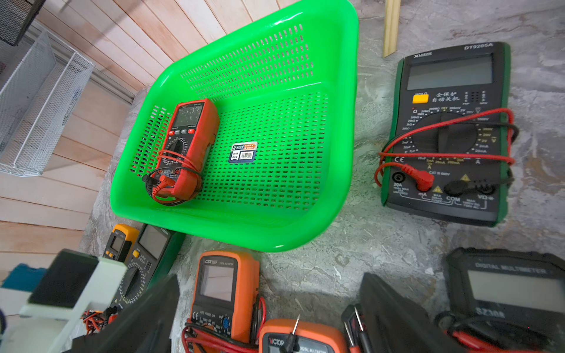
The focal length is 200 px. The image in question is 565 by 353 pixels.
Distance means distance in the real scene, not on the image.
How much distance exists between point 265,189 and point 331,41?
195 millimetres

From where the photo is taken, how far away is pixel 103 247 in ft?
1.547

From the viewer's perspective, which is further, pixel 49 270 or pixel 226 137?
pixel 226 137

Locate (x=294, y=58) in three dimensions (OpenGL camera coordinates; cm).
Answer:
(3.4, 15.5, -28.6)

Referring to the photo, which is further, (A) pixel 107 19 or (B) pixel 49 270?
(A) pixel 107 19

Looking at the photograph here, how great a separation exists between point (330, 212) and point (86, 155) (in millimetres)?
799

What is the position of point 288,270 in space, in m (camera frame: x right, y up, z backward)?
(0.021, -0.110, -0.241)

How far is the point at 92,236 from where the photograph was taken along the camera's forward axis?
516 mm

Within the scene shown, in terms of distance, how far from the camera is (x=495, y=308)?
5.20 inches

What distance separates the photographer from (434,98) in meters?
0.193

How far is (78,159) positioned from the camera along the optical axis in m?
0.612

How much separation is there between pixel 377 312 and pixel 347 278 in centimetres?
13.4

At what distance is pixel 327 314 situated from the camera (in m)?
0.205

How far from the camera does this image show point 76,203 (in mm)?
600

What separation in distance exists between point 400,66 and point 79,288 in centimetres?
35.4

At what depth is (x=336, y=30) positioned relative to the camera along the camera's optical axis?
0.709 ft

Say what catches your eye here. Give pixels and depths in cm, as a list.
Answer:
- red multimeter [184, 147]: 33.3 cm
- green basket [351, 121]: 15.9 cm
- orange multimeter [223, 290]: 22.1 cm

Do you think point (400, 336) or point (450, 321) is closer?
point (400, 336)
